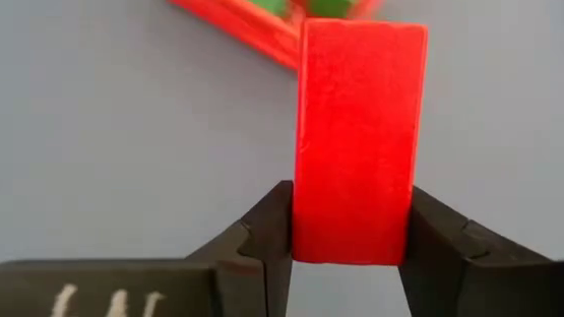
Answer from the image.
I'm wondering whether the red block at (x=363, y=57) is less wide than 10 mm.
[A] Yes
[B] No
[B] No
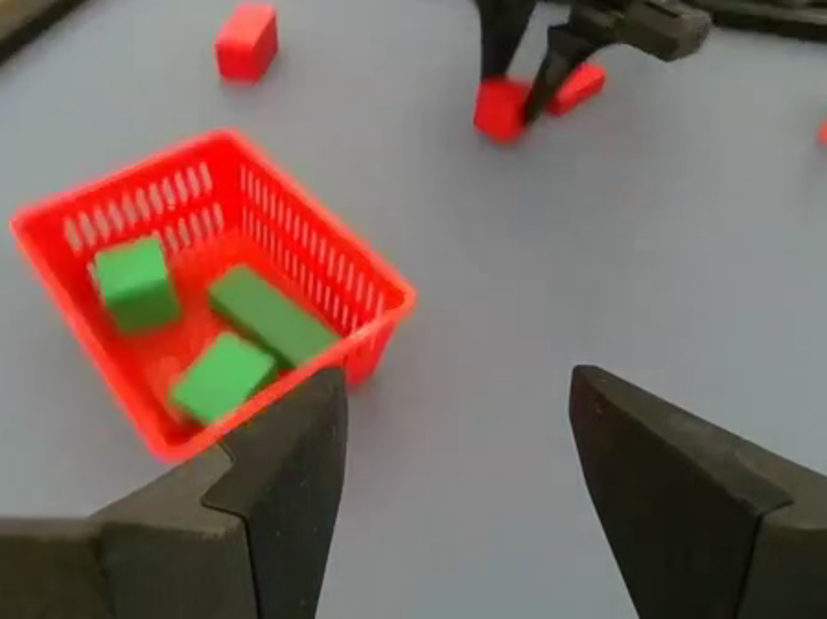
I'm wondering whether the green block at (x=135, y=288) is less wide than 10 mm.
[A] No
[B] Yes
[A] No
